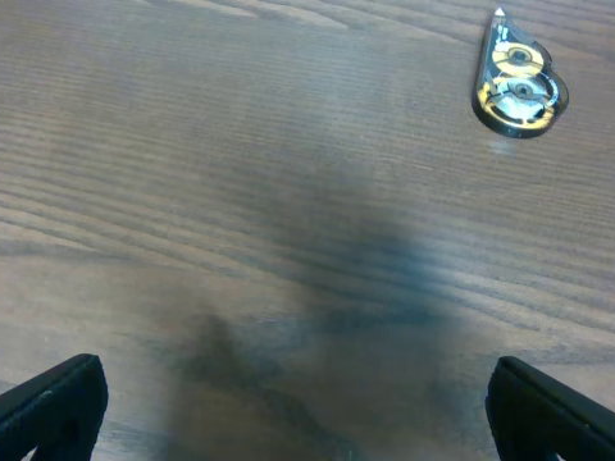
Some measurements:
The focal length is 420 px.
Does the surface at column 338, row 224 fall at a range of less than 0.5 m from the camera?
yes

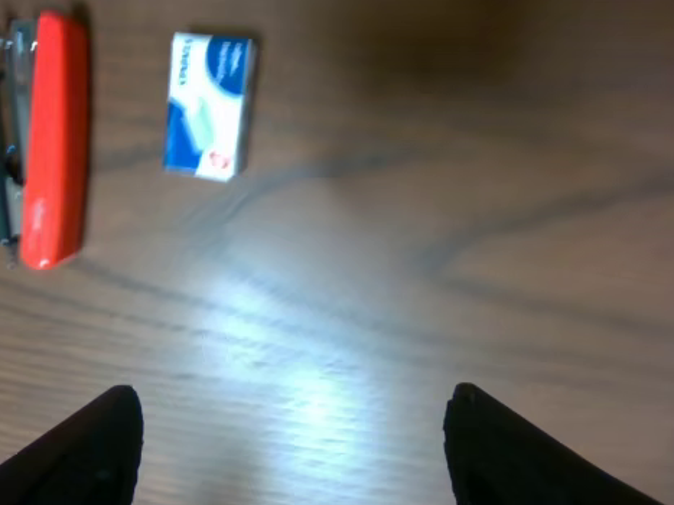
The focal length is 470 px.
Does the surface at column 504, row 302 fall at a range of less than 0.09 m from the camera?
no

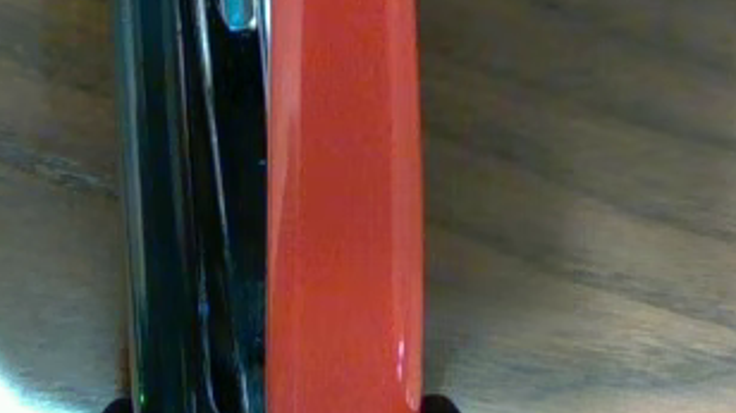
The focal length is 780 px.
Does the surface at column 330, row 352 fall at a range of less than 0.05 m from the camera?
no

